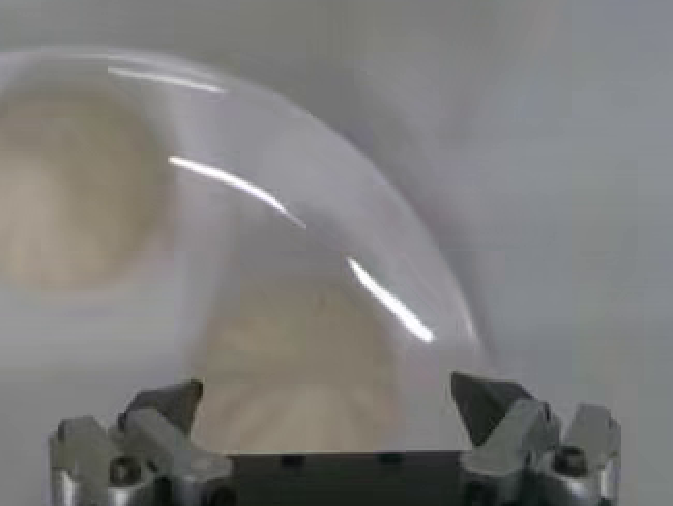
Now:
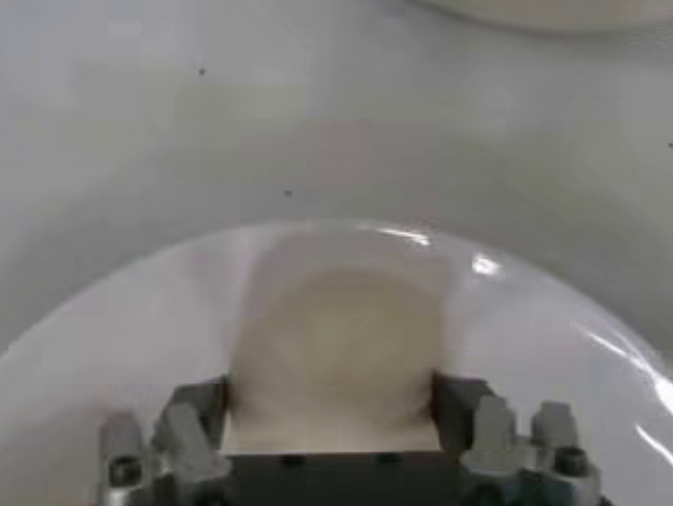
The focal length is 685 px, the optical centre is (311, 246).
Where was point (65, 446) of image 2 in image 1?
out of view
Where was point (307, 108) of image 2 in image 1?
out of view
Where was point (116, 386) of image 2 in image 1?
out of view
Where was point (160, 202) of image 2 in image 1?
out of view
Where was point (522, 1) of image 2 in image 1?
out of view
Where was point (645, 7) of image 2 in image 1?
out of view
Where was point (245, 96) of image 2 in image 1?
out of view
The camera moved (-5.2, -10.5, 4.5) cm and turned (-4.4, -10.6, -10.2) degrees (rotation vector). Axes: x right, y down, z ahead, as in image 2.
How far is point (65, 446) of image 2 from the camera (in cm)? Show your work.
Same point in image 1: out of view, so can't triangulate
Estimated depth: about 23.5 cm
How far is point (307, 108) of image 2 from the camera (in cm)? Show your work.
Same point in image 1: out of view, so can't triangulate
Estimated depth: about 27.2 cm
